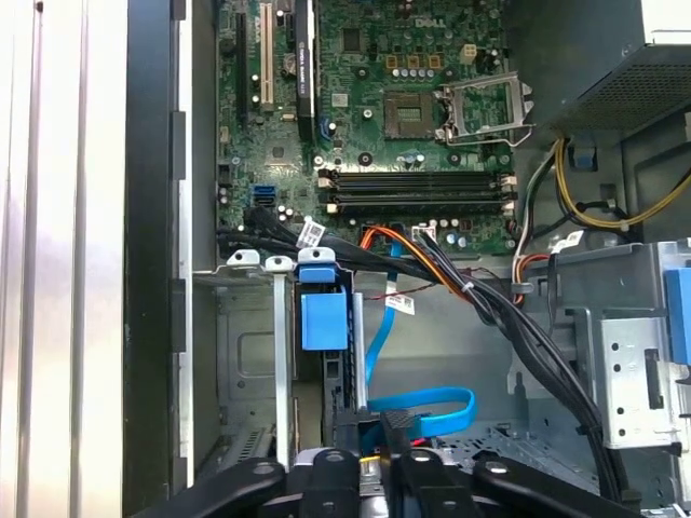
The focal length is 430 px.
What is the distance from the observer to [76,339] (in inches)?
13.44

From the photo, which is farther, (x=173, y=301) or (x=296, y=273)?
(x=296, y=273)

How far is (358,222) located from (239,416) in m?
0.182

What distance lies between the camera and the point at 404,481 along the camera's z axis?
0.344 ft

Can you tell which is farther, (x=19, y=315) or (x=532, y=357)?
(x=19, y=315)

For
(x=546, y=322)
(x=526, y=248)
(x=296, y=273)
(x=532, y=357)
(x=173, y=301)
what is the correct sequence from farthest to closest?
(x=526, y=248) → (x=546, y=322) → (x=532, y=357) → (x=296, y=273) → (x=173, y=301)

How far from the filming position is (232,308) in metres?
0.350

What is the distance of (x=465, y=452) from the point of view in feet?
1.036

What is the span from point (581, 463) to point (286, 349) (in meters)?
0.220

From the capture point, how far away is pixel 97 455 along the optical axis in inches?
13.17

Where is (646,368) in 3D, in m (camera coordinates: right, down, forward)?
(0.146, 0.050, 0.204)

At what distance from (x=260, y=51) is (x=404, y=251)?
20.3cm

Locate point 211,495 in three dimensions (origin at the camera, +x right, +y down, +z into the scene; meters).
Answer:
(-0.030, 0.051, 0.095)

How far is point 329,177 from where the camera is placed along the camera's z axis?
0.331 meters

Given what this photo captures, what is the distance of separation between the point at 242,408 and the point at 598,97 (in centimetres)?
34.4

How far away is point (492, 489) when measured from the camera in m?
0.105

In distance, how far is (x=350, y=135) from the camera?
35.4 centimetres
